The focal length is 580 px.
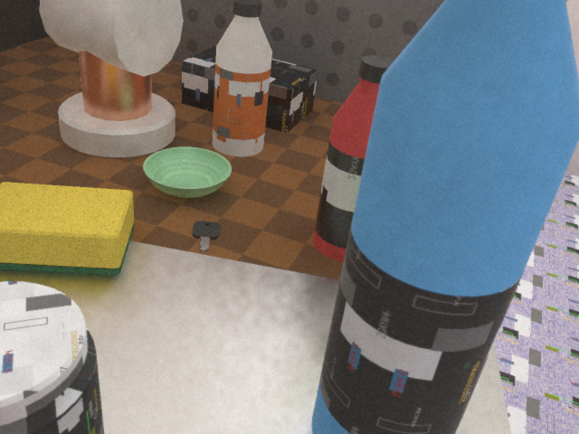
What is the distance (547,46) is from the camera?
21.7 centimetres

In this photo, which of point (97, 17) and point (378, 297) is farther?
point (97, 17)

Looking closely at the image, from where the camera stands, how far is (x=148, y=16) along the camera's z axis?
0.591m

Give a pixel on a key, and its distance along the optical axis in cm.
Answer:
(205,232), 54.1 cm

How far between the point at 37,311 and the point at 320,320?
0.236 metres

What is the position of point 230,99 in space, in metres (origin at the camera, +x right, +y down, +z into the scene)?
(-0.066, -0.131, 0.646)

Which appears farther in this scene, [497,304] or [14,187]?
[14,187]

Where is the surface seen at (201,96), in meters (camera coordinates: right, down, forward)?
(-0.118, -0.162, 0.776)

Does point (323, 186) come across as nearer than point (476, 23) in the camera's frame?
No

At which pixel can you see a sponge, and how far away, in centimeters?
(64, 228), 46.2 centimeters

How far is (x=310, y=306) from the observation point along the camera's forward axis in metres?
0.476

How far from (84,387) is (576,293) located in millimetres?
2080

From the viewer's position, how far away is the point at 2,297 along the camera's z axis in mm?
288

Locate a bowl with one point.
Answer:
[187,171]

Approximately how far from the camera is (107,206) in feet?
1.621

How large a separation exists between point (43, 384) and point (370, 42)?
0.673 meters

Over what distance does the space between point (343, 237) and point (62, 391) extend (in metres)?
0.305

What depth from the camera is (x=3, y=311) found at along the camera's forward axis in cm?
27.9

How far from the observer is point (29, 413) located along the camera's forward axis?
248 millimetres

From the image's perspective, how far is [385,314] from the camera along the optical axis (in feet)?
0.913

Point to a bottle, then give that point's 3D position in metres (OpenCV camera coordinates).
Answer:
(242, 83), at (-0.052, -0.146, 0.634)
